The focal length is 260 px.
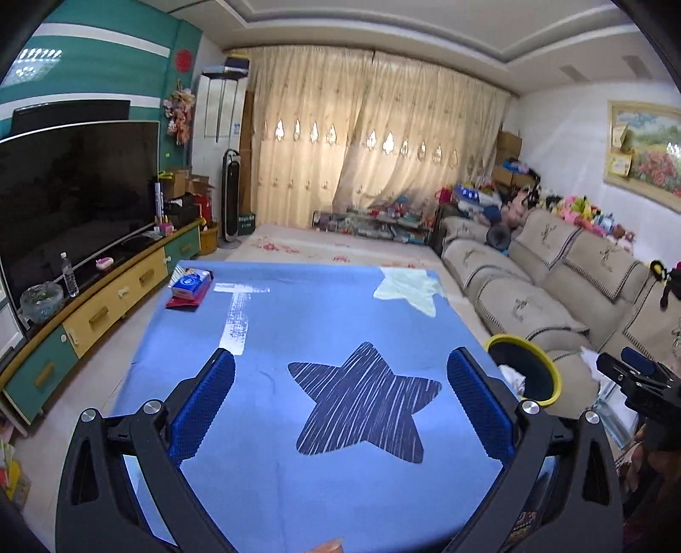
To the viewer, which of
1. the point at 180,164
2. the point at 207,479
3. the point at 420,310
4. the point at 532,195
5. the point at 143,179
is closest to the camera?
the point at 207,479

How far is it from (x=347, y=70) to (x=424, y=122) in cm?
104.6

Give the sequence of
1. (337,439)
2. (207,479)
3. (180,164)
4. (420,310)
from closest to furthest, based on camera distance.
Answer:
(207,479), (337,439), (420,310), (180,164)

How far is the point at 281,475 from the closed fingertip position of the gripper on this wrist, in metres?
0.195

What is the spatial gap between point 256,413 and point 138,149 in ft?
6.619

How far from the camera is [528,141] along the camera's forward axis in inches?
81.34

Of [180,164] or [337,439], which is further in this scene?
[180,164]

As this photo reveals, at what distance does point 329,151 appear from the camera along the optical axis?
269.2cm

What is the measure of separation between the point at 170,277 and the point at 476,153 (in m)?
3.359

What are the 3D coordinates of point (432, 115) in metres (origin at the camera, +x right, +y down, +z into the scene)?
(1.047, -1.847, 2.369)

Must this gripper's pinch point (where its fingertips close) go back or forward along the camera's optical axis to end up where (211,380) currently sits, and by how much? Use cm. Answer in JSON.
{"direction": "back", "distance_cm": 4.3}

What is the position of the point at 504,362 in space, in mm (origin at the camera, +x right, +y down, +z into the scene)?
(435, 216, 564)

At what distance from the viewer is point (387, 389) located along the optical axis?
340 mm

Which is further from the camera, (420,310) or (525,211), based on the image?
(525,211)

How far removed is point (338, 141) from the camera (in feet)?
8.638

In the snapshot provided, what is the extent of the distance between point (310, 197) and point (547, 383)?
9.375 feet

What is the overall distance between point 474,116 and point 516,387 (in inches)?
120.27

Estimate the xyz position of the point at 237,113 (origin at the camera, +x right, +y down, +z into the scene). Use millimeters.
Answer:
(-1019, -1684, 2108)

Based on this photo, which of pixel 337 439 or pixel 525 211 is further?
pixel 525 211

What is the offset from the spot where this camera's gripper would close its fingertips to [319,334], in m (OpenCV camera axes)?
(-0.031, 0.055, 0.295)

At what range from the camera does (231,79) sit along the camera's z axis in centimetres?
186.1

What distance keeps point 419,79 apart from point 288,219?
7.467 ft

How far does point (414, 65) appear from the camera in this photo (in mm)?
2080

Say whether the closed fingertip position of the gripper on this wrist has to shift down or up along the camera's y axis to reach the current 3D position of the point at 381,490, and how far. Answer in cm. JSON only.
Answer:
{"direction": "down", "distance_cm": 18.6}

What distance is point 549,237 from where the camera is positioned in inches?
61.41

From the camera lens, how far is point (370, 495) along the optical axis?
201 mm

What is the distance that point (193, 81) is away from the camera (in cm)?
175.4
